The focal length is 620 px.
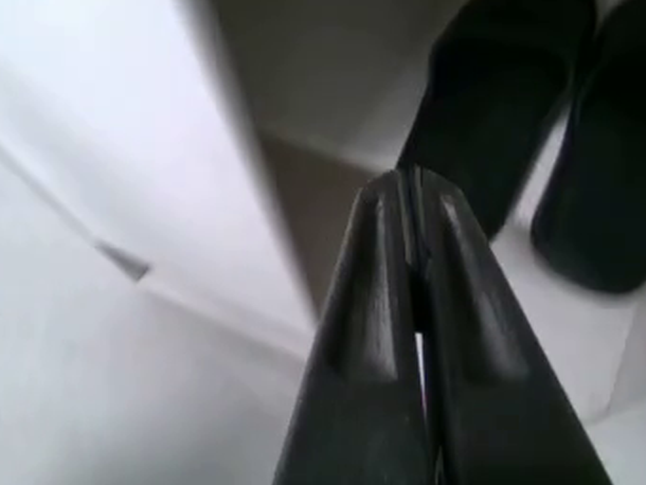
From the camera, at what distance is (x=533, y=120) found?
1.329 feet

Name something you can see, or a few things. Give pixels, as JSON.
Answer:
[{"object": "black slippers", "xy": [576, 110]}]

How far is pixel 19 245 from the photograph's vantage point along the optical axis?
874 millimetres

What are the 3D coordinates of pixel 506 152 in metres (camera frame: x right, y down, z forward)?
(0.122, -0.060, 0.401)

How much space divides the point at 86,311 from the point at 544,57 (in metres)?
0.647

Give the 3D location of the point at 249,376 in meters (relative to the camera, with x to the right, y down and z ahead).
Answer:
(-0.086, 0.155, 0.736)

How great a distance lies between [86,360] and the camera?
789 millimetres

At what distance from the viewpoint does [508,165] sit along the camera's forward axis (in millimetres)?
400

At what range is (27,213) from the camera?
35.23 inches

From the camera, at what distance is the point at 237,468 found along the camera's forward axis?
71.2cm

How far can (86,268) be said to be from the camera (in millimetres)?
842

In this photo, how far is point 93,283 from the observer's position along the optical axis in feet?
2.725

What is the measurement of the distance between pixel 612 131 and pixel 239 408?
0.519 metres
